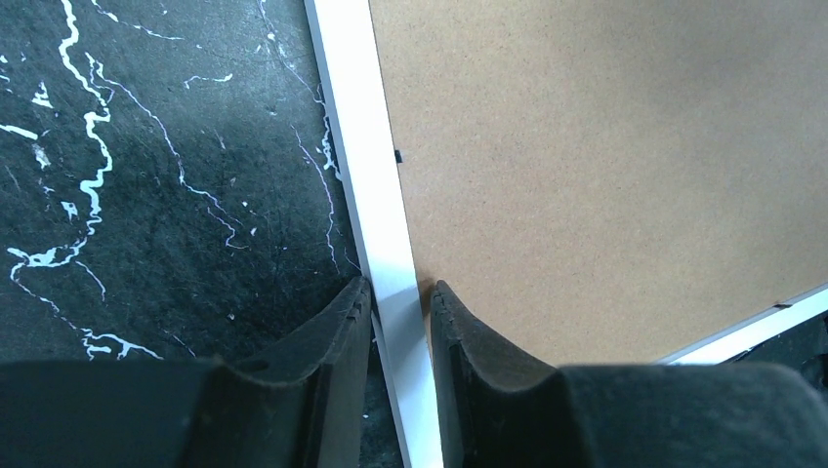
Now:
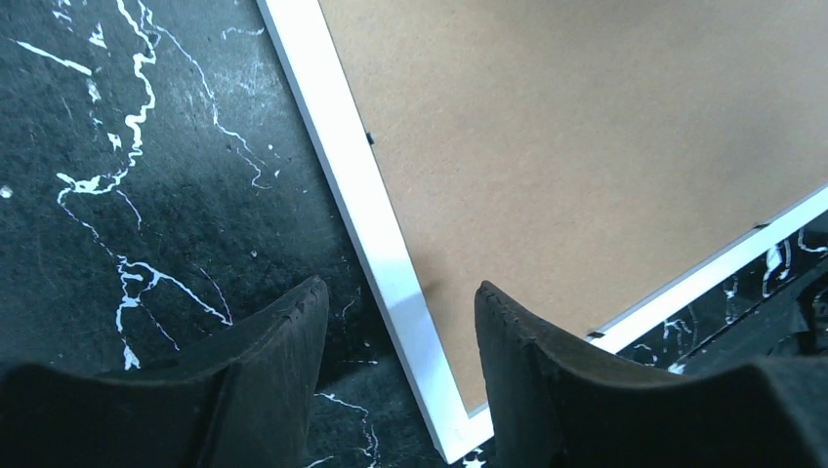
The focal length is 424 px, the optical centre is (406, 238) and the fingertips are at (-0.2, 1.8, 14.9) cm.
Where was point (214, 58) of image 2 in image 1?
[177, 112]
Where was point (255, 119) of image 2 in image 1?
[226, 174]
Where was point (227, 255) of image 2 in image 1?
[203, 321]
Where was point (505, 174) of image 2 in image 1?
[532, 214]
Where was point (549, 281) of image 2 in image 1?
[557, 332]
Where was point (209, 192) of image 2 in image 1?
[178, 256]
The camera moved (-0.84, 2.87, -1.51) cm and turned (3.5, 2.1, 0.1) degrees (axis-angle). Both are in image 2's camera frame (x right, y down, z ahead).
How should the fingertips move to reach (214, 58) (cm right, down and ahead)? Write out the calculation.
In image 1: (177, 112)
Lens distortion: small
Corrected for the turn = (177, 112) rotated by (-3.5, -2.1, -0.1) degrees = (160, 138)
Parallax in y = 138 - 58 = 80 px
Pixels from centre = 138 - 238 = -100 px
Depth = (focal length * move down - pixels from centre * move ahead) / parallax = (424 * 2.87 - (-100) * (-1.51)) / 80 = (1216.88 - 151) / 80 = 1065.88 / 80 = 13.3 cm
Right of the camera = (x - centre x) * depth / focal length = (214 - 406) * 13.3 / 424 = -6.0 cm
Down from the camera = (y - centre y) * depth / focal length = (58 - 238) * 13.3 / 424 = -5.6 cm
From the fingertips = (right, down, depth) - fingertips = (-6.0, -5.6, 13.3) - (-0.2, 1.8, 14.9) = (-5.8, -7.4, -1.6) cm
Would the fingertips close on that exact spot? no
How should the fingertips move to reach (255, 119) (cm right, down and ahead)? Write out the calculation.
In image 1: (226, 174)
Lens distortion: small
Corrected for the turn = (226, 174) rotated by (-3.5, -2.1, -0.1) degrees = (209, 200)
Parallax in y = 200 - 119 = 81 px
Pixels from centre = 200 - 238 = -38 px
Depth = (focal length * move down - pixels from centre * move ahead) / parallax = (424 * 2.87 - (-38) * (-1.51)) / 81 = (1216.88 - 57.38) / 81 = 1159.5 / 81 = 14.3 cm
Right of the camera = (x - centre x) * depth / focal length = (255 - 406) * 14.3 / 424 = -5.1 cm
Down from the camera = (y - centre y) * depth / focal length = (119 - 238) * 14.3 / 424 = -4.0 cm
From the fingertips = (right, down, depth) - fingertips = (-5.1, -4.0, 14.3) - (-0.2, 1.8, 14.9) = (-4.9, -5.8, -0.6) cm
Would the fingertips close on that exact spot? no
